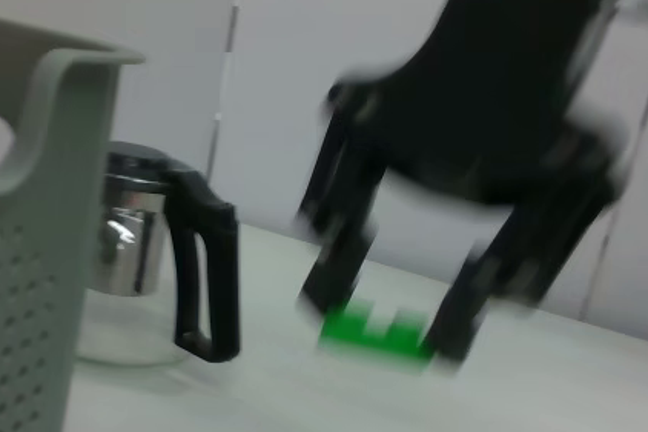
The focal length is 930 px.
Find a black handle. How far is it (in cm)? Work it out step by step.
Position in the image: (194, 211)
Endpoints: (200, 176), (206, 360)
Apparent span = √((206 - 200)² + (360 - 176)²) = 184 px
Actual span ≈ 10.5 cm
Distance = focal length × actual span / apparent span = 930 × 10.5 / 184 = 53.1 cm
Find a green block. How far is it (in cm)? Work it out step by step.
Position in the image: (344, 326)
Endpoints: (325, 320), (423, 339)
Apparent span = √((423 - 325)² + (339 - 320)²) = 100 px
Actual span ≈ 3.7 cm
Distance = focal length × actual span / apparent span = 930 × 3.7 / 100 = 34.4 cm
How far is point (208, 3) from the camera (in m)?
0.88
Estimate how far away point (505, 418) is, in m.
0.60
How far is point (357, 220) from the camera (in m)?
0.35
